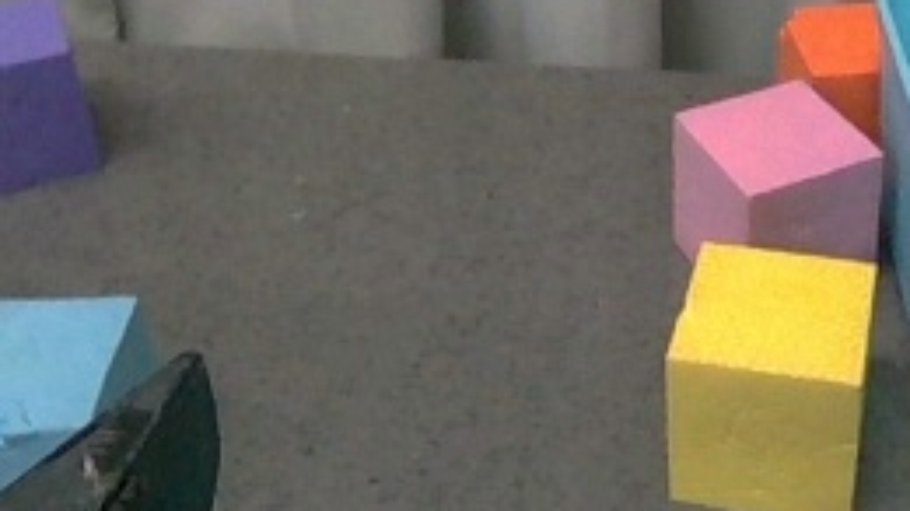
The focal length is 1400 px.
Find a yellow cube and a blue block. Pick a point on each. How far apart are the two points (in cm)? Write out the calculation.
Yellow cube: at (771, 334), depth: about 42.7 cm
Blue block: at (19, 376), depth: about 41.7 cm
Offset across the image: about 22.7 cm
Depth offset = 42.7 - 41.7 = 1.0 cm
Distance = sqrt(offset across the image^2 + depth offset^2) = sqrt(22.7^2 + 1.0^2) = 22.7 cm
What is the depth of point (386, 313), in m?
0.534
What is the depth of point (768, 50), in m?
0.727
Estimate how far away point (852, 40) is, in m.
0.589
